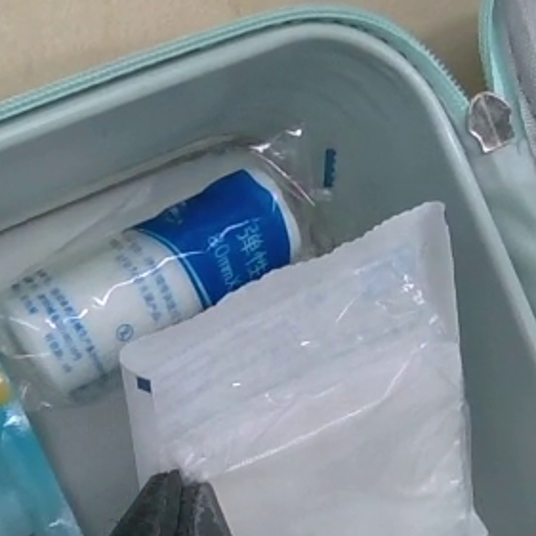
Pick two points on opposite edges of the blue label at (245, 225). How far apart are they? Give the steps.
Physical size ≈ 3.3 cm
Opposite edges: (182, 262), (280, 206)
Size in the image = √((280 − 182)² + (262 − 206)²) = 113 px
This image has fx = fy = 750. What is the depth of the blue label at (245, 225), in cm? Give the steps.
Distance = focal length × physical size ÷ size in the image = 750 × 3.3 ÷ 113 = 21.9 cm
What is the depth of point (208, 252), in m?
0.202
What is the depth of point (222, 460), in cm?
15.2
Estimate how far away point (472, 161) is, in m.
0.181
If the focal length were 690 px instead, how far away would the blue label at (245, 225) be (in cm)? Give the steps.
Distance = focal length × physical size ÷ size in the image = 690 × 3.3 ÷ 113 = 20.2 cm
